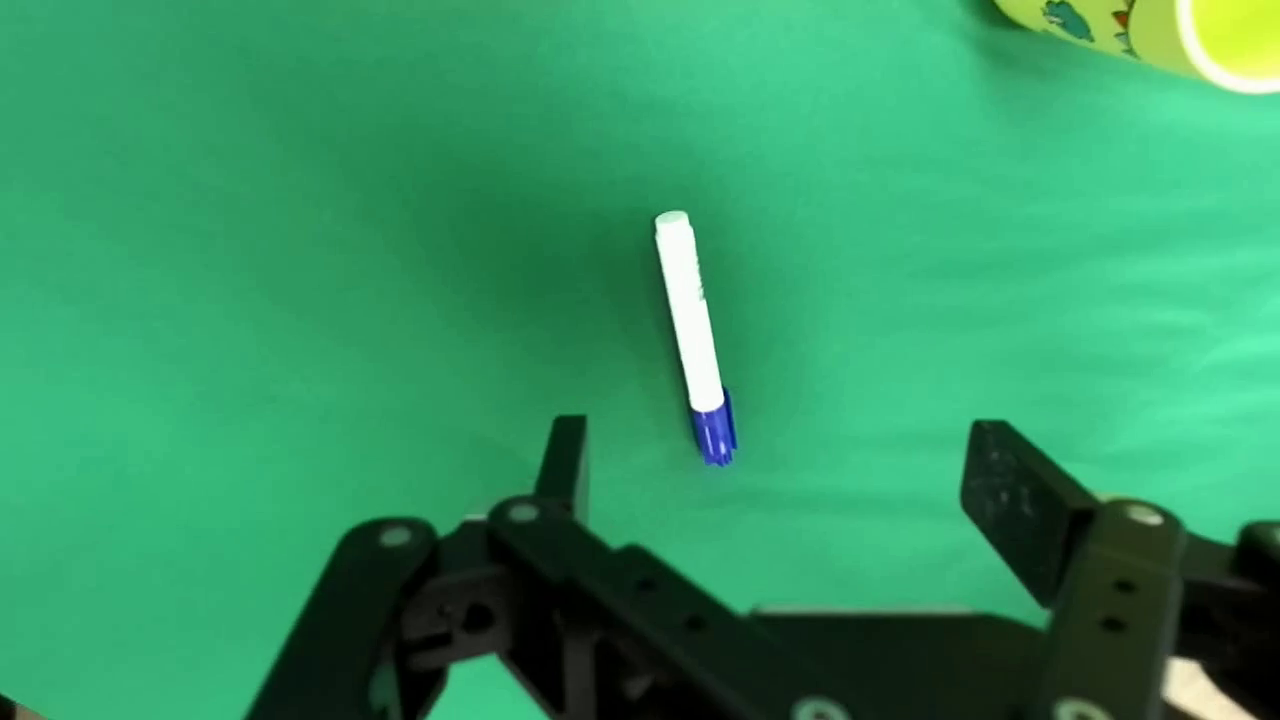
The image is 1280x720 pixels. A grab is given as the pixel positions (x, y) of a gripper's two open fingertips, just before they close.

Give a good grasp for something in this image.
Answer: [[656, 362], [734, 342]]

